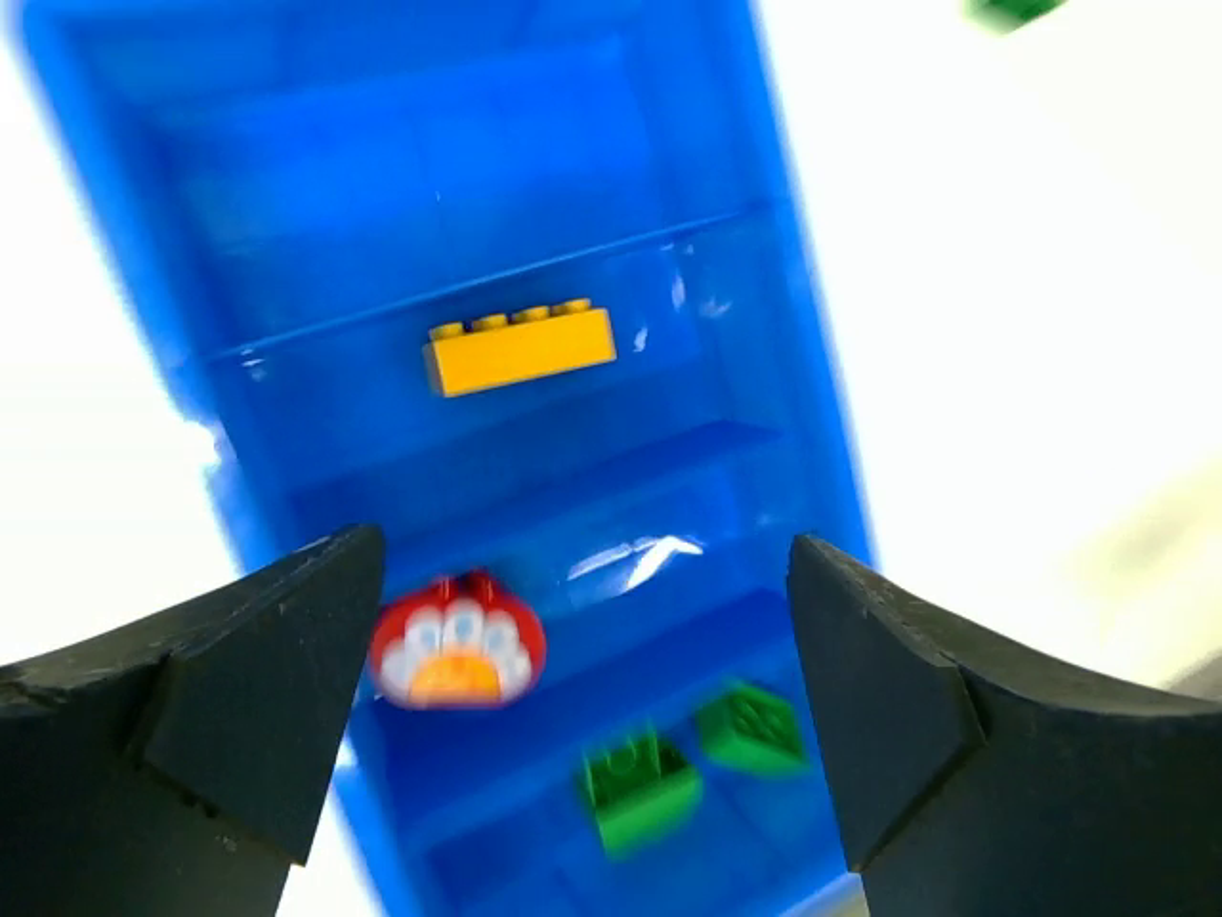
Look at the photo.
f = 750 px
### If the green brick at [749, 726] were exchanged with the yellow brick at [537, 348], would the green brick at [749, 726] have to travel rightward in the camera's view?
no

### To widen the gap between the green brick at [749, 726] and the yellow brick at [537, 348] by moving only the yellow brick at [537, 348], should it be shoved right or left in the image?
left

